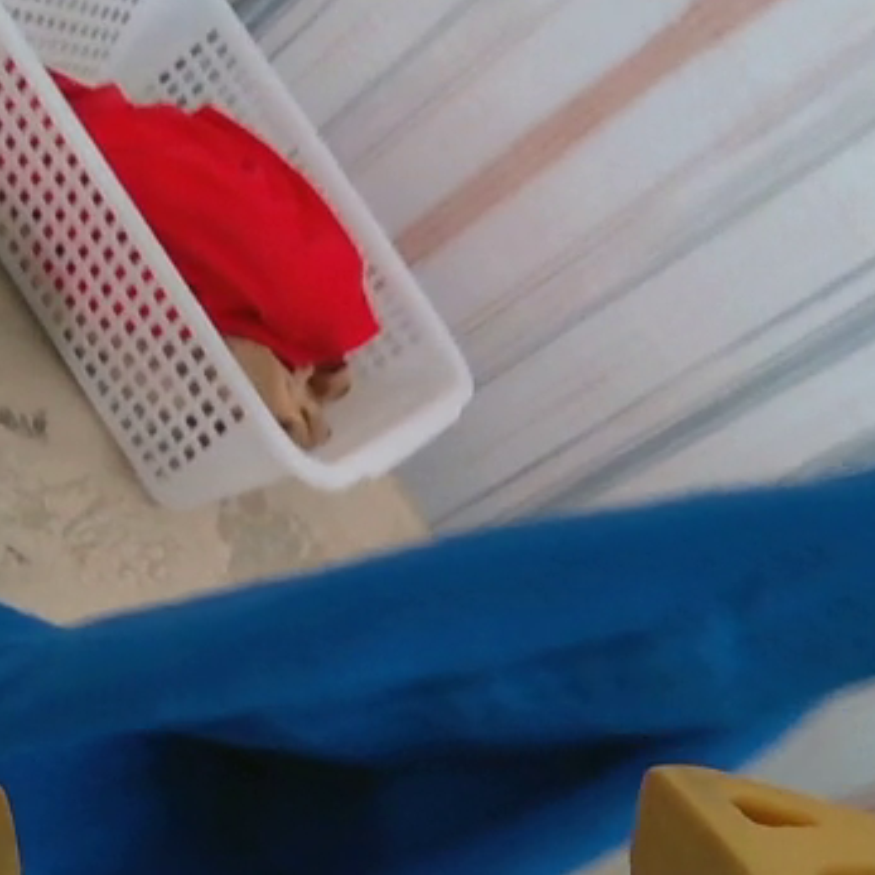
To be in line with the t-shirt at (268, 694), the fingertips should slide 0.7 cm left.
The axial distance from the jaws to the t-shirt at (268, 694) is 4.0 cm.
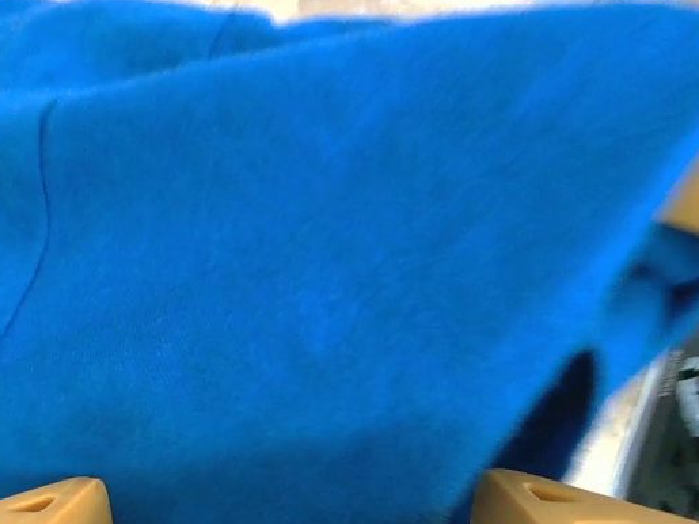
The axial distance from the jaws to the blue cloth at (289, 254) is 1.0 cm.
